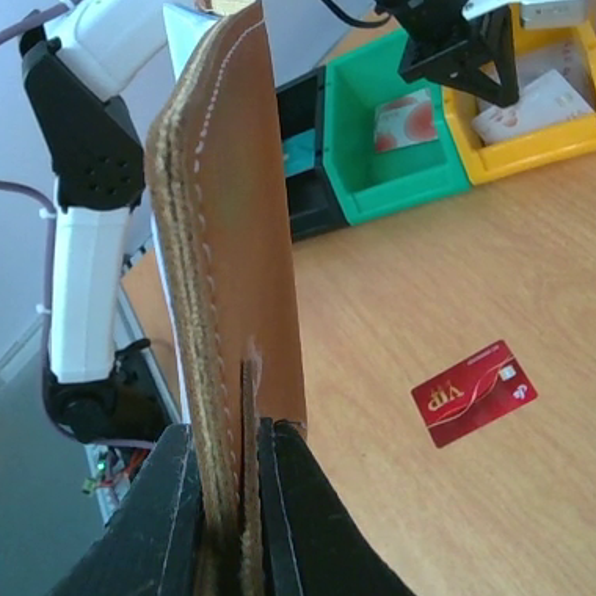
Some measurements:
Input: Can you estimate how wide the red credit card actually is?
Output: Roughly 5.0 cm
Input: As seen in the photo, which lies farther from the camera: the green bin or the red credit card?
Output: The green bin
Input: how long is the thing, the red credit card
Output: Roughly 8.4 cm
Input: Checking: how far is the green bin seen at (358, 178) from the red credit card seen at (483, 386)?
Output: Roughly 23.1 cm
